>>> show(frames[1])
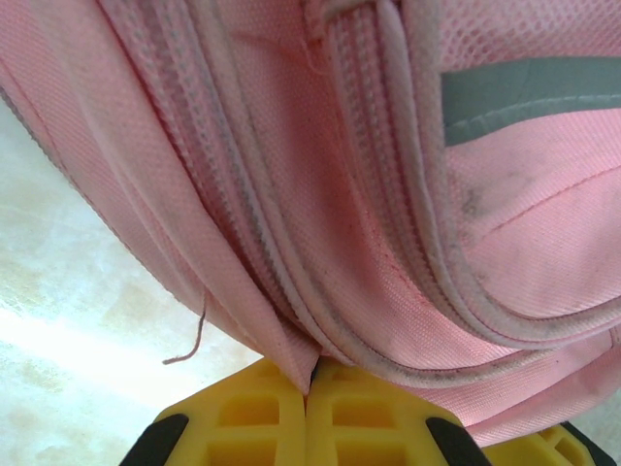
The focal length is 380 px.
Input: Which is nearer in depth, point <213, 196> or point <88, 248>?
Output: point <213, 196>
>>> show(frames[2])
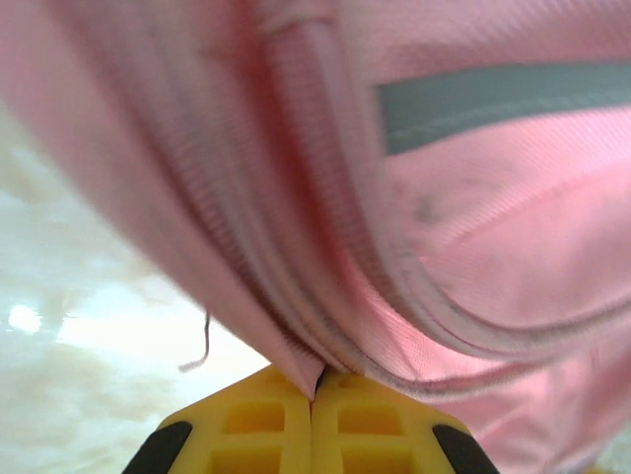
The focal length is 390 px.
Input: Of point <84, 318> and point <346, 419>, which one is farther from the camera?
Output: point <84, 318>
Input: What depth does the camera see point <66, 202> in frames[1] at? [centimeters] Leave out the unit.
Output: 13.6
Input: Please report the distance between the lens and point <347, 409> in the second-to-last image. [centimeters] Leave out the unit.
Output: 7.1
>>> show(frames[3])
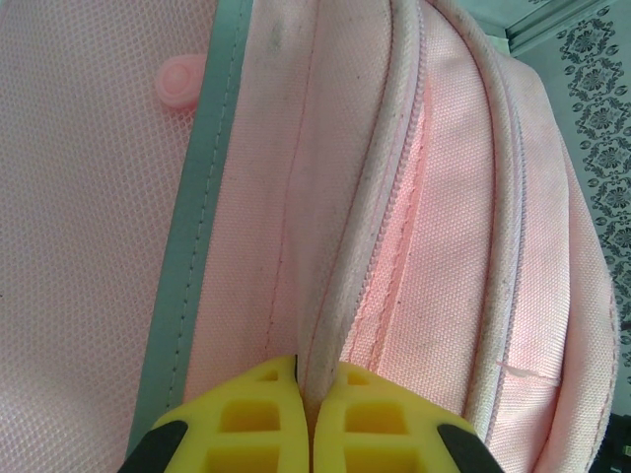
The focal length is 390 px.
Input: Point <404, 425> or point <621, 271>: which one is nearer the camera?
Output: point <404, 425>
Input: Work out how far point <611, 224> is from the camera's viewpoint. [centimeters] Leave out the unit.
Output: 57.1
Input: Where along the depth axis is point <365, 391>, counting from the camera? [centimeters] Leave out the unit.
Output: 7.4
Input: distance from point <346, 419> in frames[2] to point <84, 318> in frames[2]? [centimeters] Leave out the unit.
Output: 15.2
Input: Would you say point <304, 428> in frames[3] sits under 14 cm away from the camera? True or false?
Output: True.
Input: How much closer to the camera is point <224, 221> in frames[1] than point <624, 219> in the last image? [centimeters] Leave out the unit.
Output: 49.4
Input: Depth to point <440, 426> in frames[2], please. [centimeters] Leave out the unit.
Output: 6.5
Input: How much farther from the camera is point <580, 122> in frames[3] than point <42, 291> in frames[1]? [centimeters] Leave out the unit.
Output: 45.3
